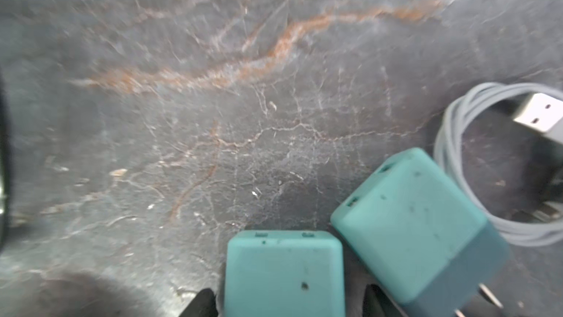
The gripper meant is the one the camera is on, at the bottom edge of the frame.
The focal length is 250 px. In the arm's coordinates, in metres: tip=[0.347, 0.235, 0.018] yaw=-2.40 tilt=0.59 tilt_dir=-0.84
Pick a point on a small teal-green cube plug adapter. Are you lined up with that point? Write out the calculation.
Small teal-green cube plug adapter: pixel (282, 274)
Where the gripper would land: (287, 308)
Offset right in the image ≈ -0.001 m
Offset up in the image ≈ 0.016 m
Image right, in the arm's axes = (cos(yaw), sin(yaw)) = (cos(-2.40), sin(-2.40)) = (-0.737, -0.675)
Image up, in the arm's axes = (-sin(yaw), cos(yaw)) = (0.675, -0.737)
Move = offset right * image right + offset up * image up = -0.001 * (-0.737, -0.675) + 0.016 * (0.675, -0.737) = (0.012, -0.011) m
New position = tip + move = (0.347, 0.235) + (0.012, -0.011) = (0.359, 0.224) m
Length of the move = sqrt(0.012^2 + (-0.011)^2) = 0.016 m
Lined up (within 0.02 m)? 0.016 < 0.02, so yes
